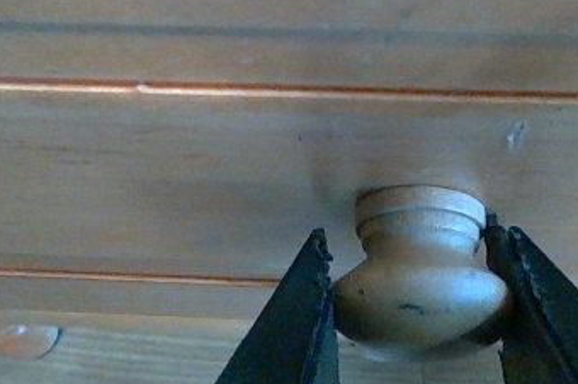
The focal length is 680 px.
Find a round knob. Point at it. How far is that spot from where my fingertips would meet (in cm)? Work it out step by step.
Where the fingertips would meet: at (398, 250), depth ≈ 10.0 cm
Round knob: at (417, 301), depth ≈ 8.2 cm
Forward = object depth − fingertip depth = 8.2 − 10.0 = -1.8 cm
Right of the fingertips ≈ 0.1 cm
Down from the fingertips ≈ 0.2 cm
Distance = √(forward² + right² + down²) = √((-1.8)² + 0.1² + 0.2²) = 1.8 cm
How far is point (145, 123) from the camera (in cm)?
7.5
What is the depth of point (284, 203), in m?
0.09
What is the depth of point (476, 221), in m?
0.09
